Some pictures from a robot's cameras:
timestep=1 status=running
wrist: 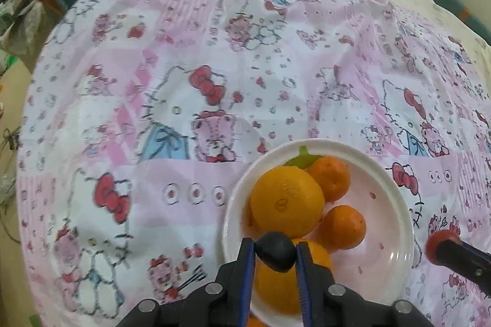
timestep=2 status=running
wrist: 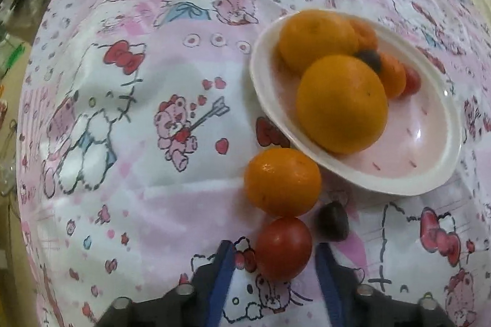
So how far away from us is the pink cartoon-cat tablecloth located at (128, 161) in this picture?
4.7 inches
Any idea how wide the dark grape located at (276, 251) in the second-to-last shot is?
0.9 inches
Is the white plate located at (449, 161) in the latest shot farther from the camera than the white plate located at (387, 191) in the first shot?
no
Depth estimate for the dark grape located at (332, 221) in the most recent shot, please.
5.2 inches
